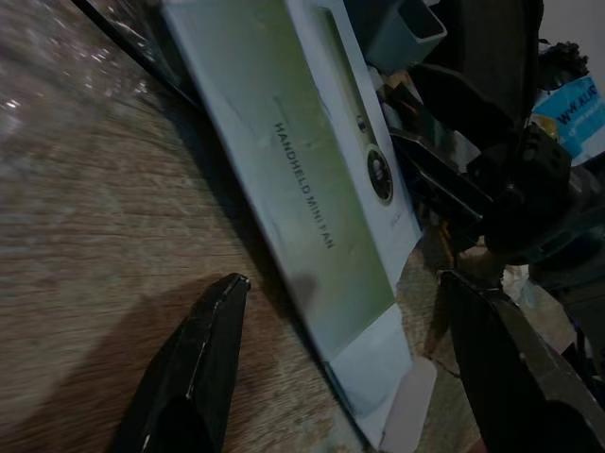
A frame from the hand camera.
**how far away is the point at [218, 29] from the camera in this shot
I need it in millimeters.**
104 millimeters

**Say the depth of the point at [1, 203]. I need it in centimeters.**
7.8 centimeters

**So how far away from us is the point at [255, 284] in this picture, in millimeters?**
127 millimeters

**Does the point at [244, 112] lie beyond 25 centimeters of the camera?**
no

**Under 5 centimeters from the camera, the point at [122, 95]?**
no

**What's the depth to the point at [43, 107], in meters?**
0.088 meters

